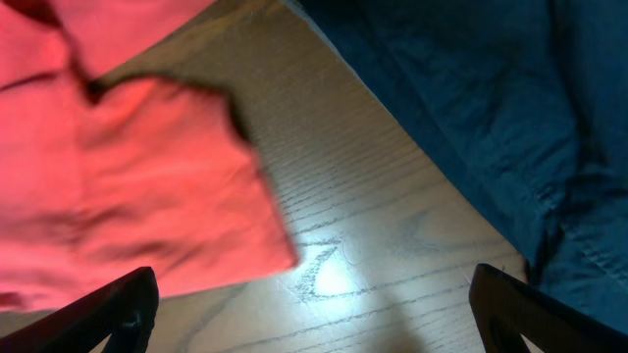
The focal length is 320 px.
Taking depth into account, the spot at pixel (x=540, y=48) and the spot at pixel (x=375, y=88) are 10.3 cm apart.
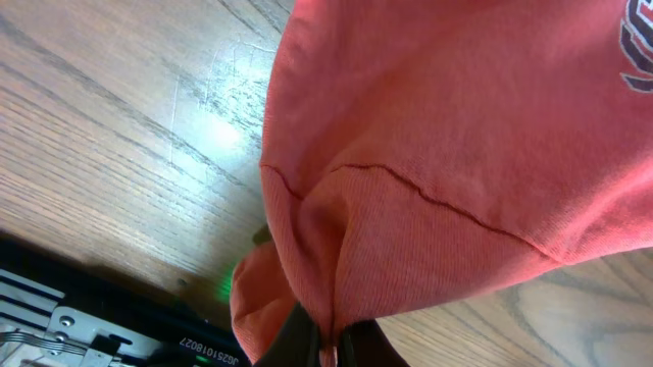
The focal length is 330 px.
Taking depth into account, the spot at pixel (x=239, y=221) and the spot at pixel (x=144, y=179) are 6.0 cm apart.
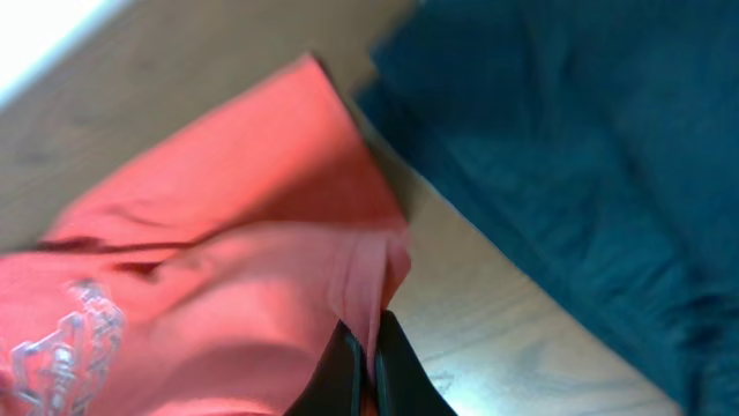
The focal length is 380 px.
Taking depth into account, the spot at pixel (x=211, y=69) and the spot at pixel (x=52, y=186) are 25.1 cm apart.
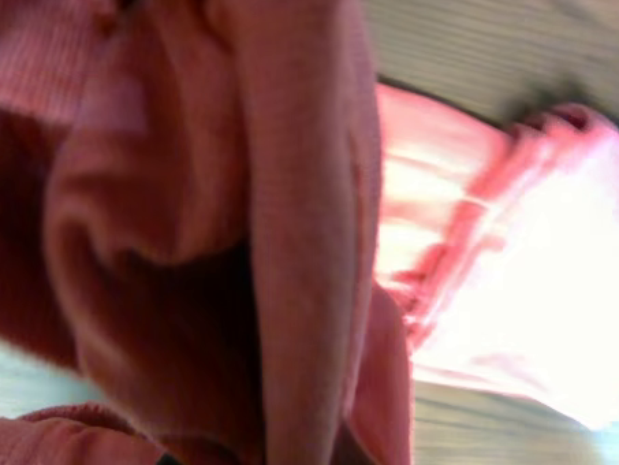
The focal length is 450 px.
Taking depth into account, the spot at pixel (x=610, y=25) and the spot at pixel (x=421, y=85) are 10.9 cm apart.
